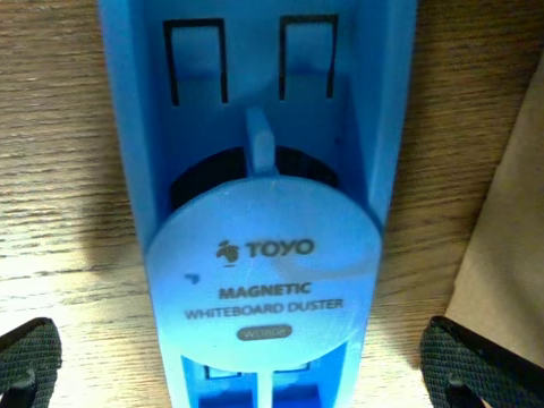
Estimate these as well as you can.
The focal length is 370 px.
spatial distance the magnetic whiteboard duster at [266, 261] to the point at [362, 368] (m) = 0.090
spatial distance the point at [11, 317] to the point at [382, 319] (m) = 0.123
spatial distance the point at [460, 288] to the point at [445, 285] (m) = 0.005
spatial distance the point at [39, 338] to the point at [444, 337] (m) = 0.095
range to the magnetic whiteboard duster at [266, 261] (m) = 0.078
measured depth of the point at [460, 288] (m) = 0.125
